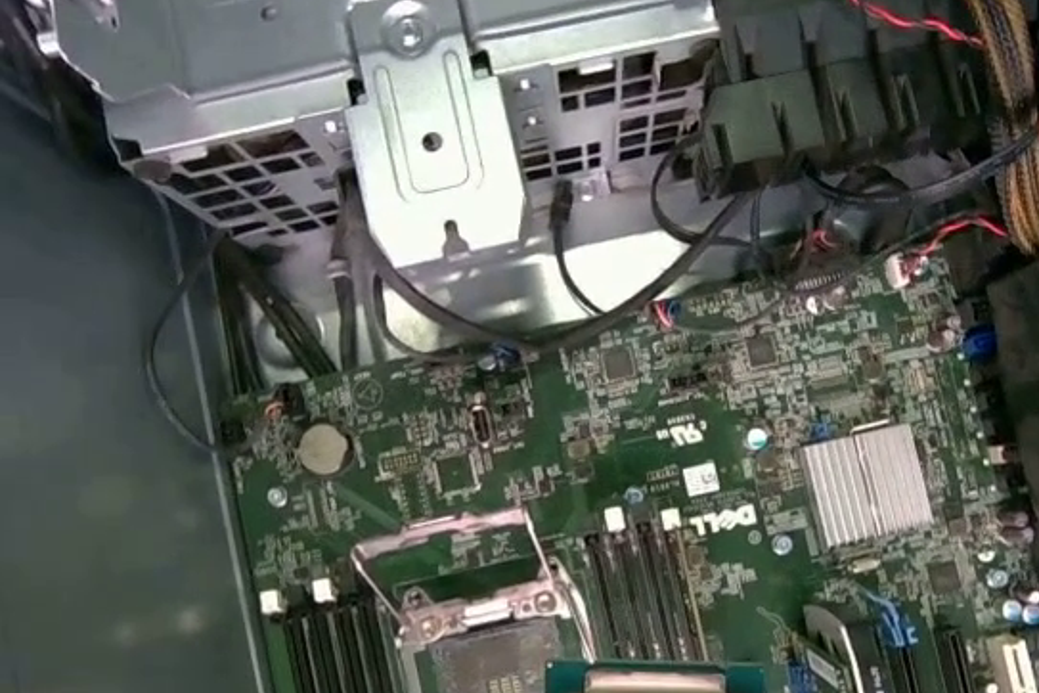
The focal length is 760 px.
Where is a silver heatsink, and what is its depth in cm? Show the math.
Position in the image: (865, 475)
Endpoints: (813, 499), (920, 472)
Apparent size = √((920 − 813)² + (499 − 472)²) = 110 px
True size ≈ 4.4 cm
Depth = focal length × true size / apparent size = 760 × 4.4 / 110 = 30.4 cm
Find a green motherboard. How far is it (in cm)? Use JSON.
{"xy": [670, 452], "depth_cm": 30.8}
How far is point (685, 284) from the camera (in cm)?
32.6
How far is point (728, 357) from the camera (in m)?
0.310
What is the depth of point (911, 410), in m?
0.310
